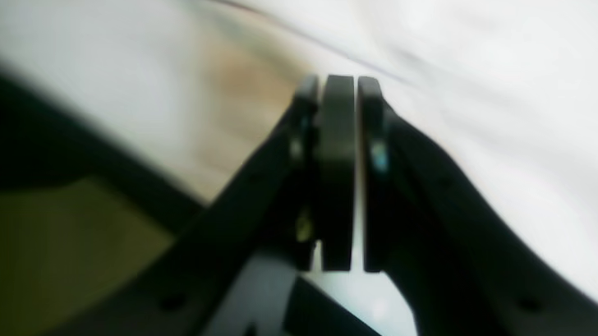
Q1. In this picture, how far from the camera is the T-shirt at pixel <560, 96>? Answer in millimetres.
A1. 180

Q2. What distance is there between point <488, 227> and point <424, 255>? Answer in millimetres.
A2. 13

Q3. If I'm looking through this camera, how far away is point <488, 227>? Answer in millimetres.
A3. 70

Q4. Which one is less deep in the scene, point <384, 126> or point <147, 150>?
A4. point <384, 126>

Q5. Work out how far point <554, 288> is from the camera's viewpoint. Answer in millimetres.
A5. 59

Q6. What distance is there between point <165, 117> and the T-shirt at pixel <560, 96>? Answer in millimetres.
A6. 211

Q7. Give me the depth of point <165, 117>. Answer in millimetres.
A7. 273

Q8. Is point <424, 255> more remote from the camera than point <342, 263>? (Y/N)
A8. N

